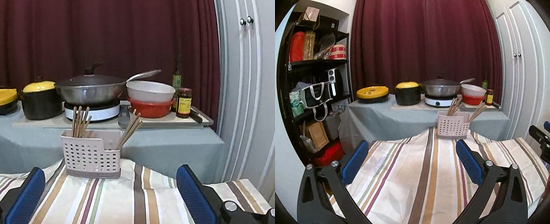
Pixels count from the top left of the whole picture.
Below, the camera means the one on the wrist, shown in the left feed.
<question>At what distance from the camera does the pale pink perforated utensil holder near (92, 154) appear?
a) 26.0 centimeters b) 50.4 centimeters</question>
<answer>b</answer>
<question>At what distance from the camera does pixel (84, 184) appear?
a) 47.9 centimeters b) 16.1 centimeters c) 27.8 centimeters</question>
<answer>a</answer>
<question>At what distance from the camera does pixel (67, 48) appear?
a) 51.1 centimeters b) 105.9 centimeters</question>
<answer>b</answer>
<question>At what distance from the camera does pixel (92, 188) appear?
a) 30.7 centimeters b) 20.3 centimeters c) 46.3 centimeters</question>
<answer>c</answer>
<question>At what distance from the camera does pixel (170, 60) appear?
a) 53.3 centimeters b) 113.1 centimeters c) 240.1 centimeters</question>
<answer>b</answer>
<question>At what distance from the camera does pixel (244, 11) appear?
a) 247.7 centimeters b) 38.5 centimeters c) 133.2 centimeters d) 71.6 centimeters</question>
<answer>d</answer>
